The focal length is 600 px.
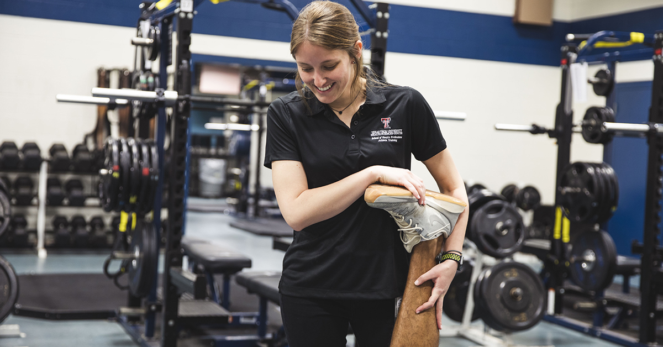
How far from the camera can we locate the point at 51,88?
7.43m

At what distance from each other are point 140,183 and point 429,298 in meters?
3.11

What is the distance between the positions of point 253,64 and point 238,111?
4.87 m

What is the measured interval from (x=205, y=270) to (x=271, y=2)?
2.08 meters

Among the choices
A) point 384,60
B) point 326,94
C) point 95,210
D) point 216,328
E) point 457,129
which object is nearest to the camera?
point 326,94

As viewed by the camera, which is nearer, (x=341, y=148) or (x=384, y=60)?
(x=341, y=148)

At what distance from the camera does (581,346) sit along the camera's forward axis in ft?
15.0

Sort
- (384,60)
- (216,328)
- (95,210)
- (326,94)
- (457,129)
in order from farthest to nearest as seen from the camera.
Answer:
(457,129) > (95,210) > (216,328) > (384,60) > (326,94)

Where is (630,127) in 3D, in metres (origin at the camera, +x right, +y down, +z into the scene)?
(2.18, -0.34, 4.36)

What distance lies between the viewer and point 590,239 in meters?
4.77

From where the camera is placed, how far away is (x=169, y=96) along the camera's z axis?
324 cm

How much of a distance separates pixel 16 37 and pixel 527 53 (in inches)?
287

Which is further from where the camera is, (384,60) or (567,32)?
(567,32)

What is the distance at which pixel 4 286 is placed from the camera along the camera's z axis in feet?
12.5

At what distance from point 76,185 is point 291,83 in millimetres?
3840

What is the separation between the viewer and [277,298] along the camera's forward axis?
3.39m

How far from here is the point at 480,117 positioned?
9156 millimetres

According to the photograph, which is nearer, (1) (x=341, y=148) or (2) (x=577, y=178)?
(1) (x=341, y=148)

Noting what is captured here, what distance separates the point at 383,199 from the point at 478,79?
330 inches

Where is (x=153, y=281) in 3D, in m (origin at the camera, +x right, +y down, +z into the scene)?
(-1.21, 0.73, 4.06)

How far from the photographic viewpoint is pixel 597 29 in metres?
9.27

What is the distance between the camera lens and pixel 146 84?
14.3ft

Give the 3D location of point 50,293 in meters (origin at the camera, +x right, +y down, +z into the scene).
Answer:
(-2.40, 1.03, 5.10)
